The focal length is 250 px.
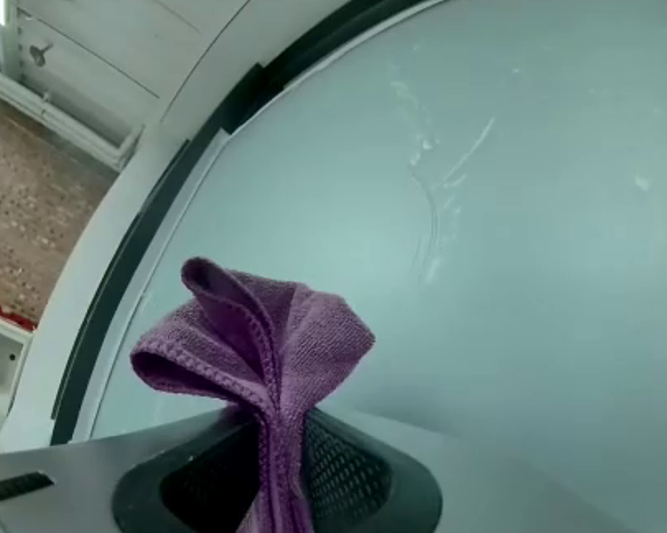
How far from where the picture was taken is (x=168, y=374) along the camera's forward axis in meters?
0.075

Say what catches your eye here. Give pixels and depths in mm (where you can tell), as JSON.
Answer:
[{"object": "cloth", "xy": [261, 354], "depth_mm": 90}, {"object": "brick wall", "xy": [23, 183]}]

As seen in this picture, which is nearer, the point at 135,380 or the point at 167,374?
the point at 167,374

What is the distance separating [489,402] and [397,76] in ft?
1.332

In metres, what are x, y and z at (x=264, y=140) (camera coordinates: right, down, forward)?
(-0.155, -0.304, 0.548)

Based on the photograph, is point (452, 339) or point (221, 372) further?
point (452, 339)

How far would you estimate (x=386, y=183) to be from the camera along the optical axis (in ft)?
0.738

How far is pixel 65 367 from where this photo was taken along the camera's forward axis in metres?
0.866

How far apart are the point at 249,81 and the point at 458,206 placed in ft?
4.344

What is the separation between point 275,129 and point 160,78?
183.6 cm

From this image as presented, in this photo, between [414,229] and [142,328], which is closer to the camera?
[414,229]

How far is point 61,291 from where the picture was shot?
927 millimetres

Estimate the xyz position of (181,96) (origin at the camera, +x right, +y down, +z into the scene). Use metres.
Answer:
(-0.991, -1.223, 1.357)

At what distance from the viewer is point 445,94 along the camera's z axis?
24.1 cm

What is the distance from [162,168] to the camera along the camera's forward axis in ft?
4.928

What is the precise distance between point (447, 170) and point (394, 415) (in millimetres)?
180

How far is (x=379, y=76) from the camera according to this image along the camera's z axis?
35.9 cm

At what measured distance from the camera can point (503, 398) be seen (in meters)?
0.101
